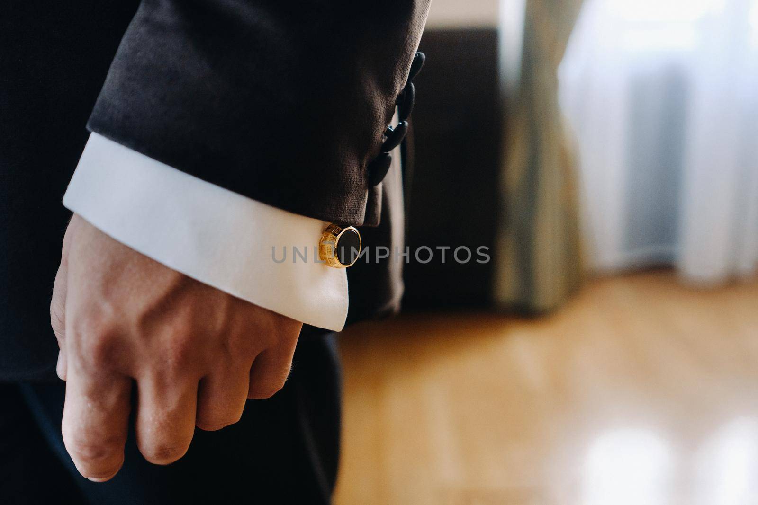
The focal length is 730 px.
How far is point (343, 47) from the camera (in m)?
0.261
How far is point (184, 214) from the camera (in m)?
0.258
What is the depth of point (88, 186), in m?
0.264
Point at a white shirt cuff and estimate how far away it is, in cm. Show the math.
Pixel: (208, 233)
Opposite edges: (76, 167), (347, 301)
Apparent size = √((347 - 76)² + (301 - 167)²) = 302 px
True size ≈ 10.8 cm
Depth = focal length × true size / apparent size = 730 × 10.8 / 302 = 26.1 cm
